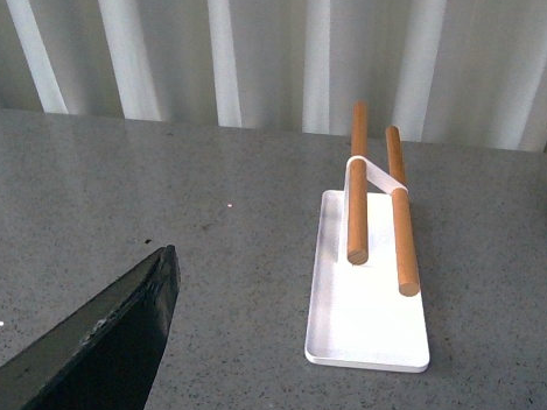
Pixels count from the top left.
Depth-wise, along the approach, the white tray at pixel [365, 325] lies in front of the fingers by 0.221 m.
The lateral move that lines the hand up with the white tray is 0.033 m to the right.
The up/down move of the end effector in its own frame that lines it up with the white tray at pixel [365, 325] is 0.270 m down.
